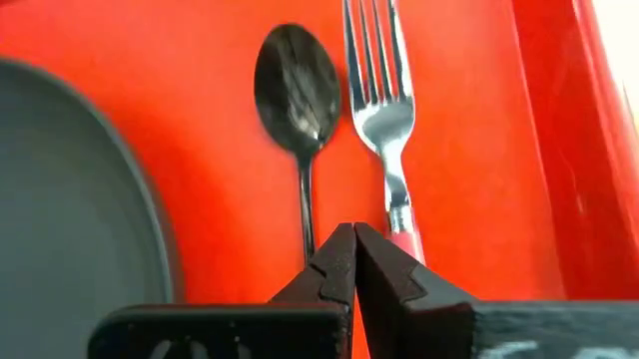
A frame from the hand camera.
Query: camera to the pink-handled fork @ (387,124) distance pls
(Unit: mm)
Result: 140 mm
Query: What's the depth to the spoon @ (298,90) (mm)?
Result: 145 mm
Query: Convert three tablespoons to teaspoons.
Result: Three tablespoons equal nine teaspoons.
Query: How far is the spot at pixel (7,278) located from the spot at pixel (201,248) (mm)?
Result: 113 mm
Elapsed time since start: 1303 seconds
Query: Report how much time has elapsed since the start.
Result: 1303 seconds
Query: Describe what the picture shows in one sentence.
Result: A dark spoon and a silver fork with a pinkish handle lie side by side on a red-orange surface, next to a dark round plate-like item, with black gripper fingers at the bottom.
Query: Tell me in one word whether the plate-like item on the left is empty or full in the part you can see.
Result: Empty
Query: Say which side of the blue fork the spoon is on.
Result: The fork isn't blue but silver with a pinkish handle, and the spoon is to its left.
